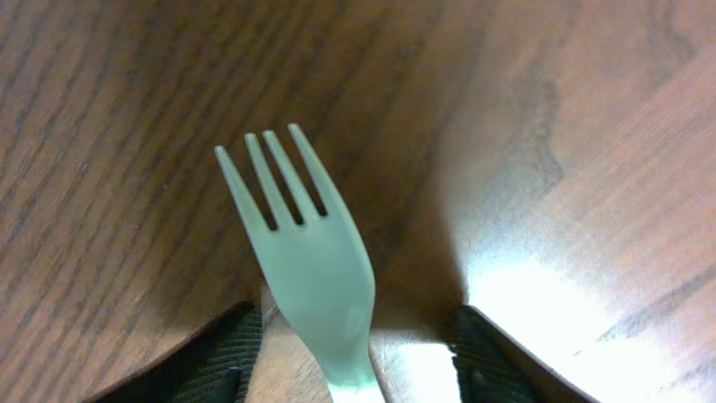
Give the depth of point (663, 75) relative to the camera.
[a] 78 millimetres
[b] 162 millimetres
[a] 78 millimetres
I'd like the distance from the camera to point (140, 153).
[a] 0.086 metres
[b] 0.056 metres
[a] 0.086 metres
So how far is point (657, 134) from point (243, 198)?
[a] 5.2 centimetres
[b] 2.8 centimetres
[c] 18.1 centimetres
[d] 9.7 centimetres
[d] 9.7 centimetres
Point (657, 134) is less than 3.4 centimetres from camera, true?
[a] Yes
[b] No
[b] No
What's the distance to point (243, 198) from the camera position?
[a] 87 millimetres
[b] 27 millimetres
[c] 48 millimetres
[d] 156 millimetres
[a] 87 millimetres
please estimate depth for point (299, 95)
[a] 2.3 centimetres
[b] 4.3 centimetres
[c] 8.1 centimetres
[c] 8.1 centimetres
